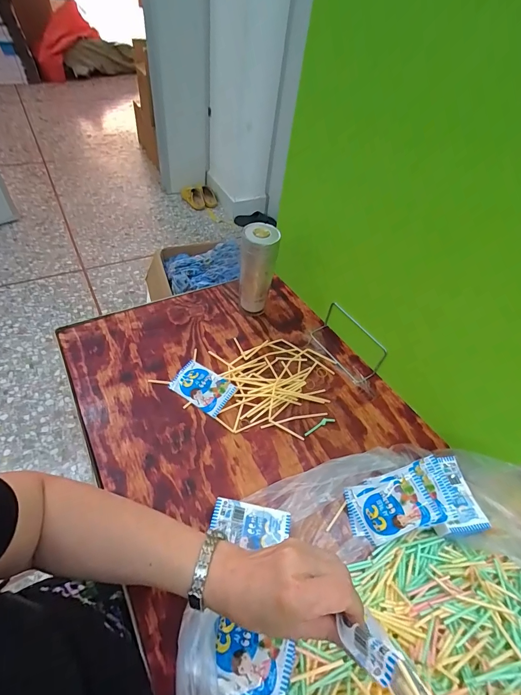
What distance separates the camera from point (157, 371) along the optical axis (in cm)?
62.1

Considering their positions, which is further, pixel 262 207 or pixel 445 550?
pixel 262 207

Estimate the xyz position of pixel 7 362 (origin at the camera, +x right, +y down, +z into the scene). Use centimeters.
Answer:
(-98.2, 5.9, 131.8)

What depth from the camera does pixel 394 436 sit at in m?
0.589

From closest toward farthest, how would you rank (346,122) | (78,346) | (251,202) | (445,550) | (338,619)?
(338,619) → (445,550) → (346,122) → (78,346) → (251,202)

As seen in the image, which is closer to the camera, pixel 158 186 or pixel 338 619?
pixel 338 619

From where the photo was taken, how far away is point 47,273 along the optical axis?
1.633 meters

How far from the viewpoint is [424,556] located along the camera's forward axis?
18.07 inches

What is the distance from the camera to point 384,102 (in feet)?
1.607

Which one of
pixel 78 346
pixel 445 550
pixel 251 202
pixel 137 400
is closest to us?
pixel 445 550

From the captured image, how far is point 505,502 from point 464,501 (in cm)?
6.3

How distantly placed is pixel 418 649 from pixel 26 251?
6.877 feet

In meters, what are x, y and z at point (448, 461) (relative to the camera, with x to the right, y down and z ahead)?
(0.296, 0.179, 0.535)

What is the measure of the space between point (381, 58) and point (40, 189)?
2.283 meters

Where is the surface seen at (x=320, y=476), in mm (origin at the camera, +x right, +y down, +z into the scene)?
(90, 193, 510)

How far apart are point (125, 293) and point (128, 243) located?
368 millimetres

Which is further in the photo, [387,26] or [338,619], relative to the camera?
[387,26]

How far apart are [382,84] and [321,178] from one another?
6.66 inches

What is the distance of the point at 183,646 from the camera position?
1.226 feet

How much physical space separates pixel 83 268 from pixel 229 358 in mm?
1347

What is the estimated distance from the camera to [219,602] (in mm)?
280

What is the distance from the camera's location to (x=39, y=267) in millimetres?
1644

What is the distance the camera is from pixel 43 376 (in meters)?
1.287
